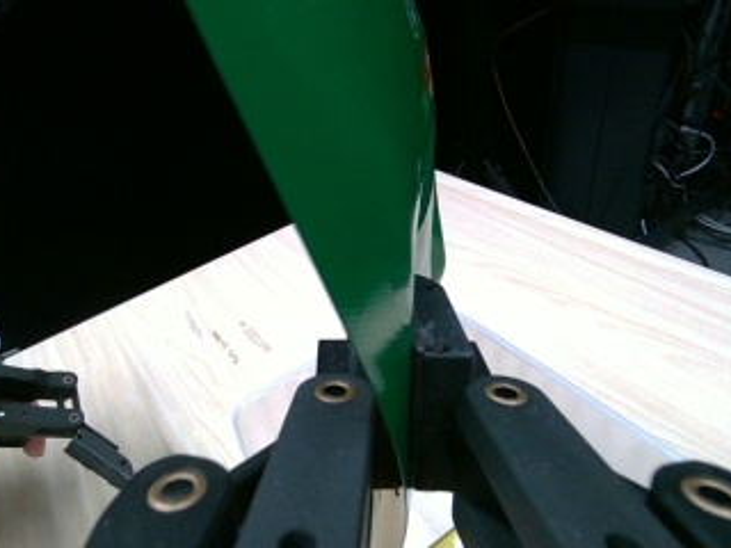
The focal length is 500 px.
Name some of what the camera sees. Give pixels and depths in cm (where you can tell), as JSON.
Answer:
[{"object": "tub", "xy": [606, 434], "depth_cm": 21.1}, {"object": "green packet", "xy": [350, 172]}]

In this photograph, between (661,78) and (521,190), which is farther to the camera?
(521,190)

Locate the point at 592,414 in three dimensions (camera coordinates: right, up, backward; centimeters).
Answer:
(9.5, -5.9, -21.3)

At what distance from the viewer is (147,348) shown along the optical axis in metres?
0.416

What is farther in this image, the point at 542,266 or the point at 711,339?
the point at 542,266

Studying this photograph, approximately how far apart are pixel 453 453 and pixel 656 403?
0.294 m

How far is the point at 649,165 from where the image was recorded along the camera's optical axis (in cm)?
128.6

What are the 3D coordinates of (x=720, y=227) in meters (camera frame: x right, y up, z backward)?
(1.097, 0.145, -1.581)

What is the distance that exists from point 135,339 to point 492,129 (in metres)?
1.249

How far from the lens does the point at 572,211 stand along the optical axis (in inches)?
55.76

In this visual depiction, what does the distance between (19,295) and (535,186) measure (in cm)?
128.1

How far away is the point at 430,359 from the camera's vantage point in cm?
7.4

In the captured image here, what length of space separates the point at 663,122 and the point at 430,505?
138.7cm

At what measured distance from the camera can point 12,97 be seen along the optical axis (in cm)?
71.2

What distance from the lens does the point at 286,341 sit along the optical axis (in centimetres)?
40.1

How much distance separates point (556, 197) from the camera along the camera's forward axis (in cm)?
142.6

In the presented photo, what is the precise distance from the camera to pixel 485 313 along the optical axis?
0.398 metres

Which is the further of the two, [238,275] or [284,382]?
[238,275]
